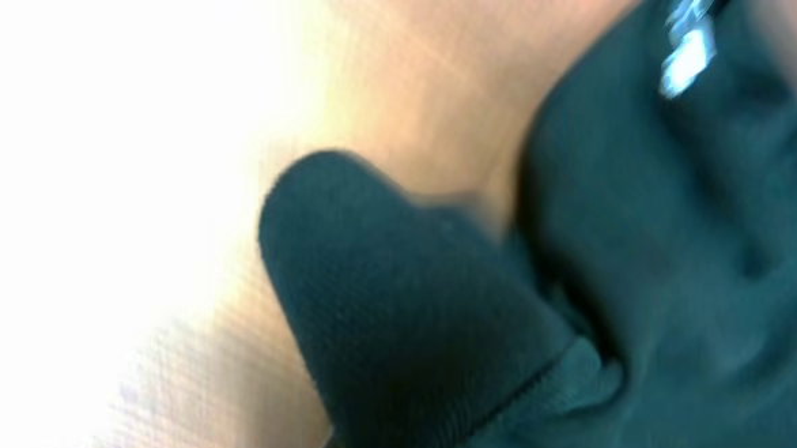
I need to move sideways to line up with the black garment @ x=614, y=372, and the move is 9.7 cm right.
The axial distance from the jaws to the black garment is 7.4 cm.
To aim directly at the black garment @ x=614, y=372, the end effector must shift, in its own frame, down.
